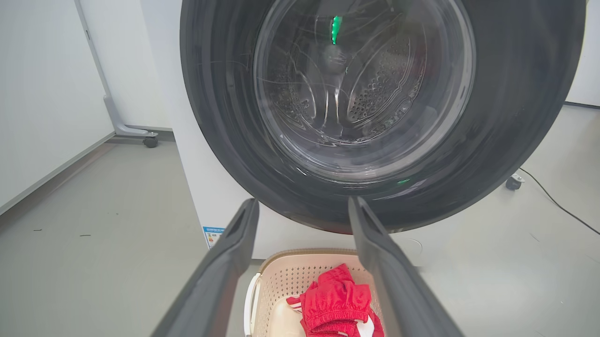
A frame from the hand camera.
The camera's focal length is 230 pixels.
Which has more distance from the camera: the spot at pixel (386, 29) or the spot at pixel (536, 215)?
The spot at pixel (536, 215)
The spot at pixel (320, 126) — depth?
Approximately 401 mm
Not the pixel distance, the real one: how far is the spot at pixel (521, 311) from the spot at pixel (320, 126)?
Approximately 654 mm
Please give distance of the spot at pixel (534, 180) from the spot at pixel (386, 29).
Approximately 1157 mm
